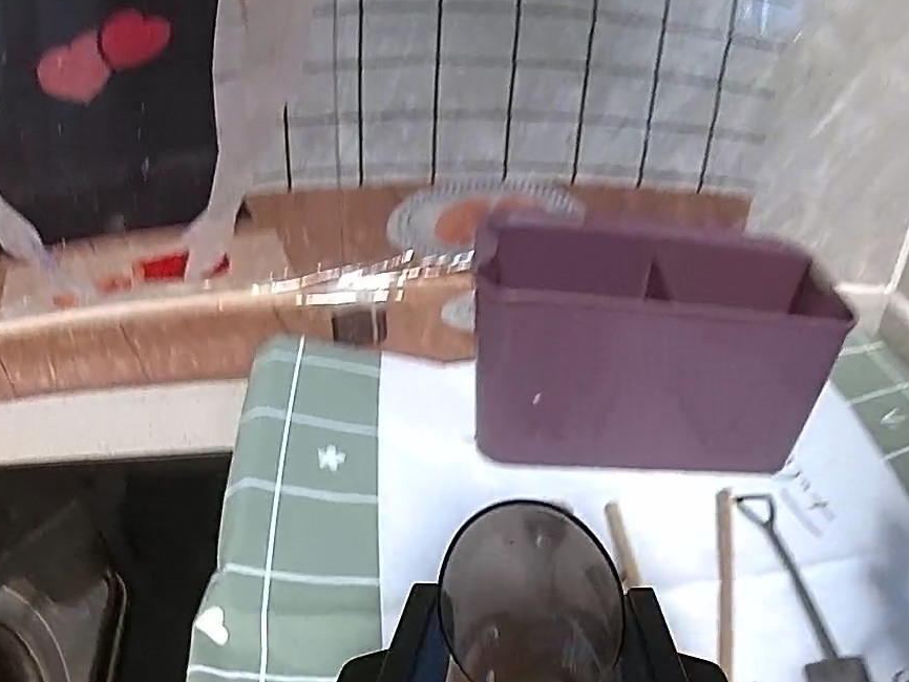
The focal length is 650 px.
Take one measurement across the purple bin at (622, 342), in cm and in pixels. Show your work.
Physical span ≈ 13.2 cm
Opposite edges: (657, 468), (667, 226)
Span in the image = √((667 - 657)² + (468 - 226)²) = 242 px
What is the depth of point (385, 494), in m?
0.311
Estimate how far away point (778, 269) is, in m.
0.342
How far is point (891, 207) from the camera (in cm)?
39.7
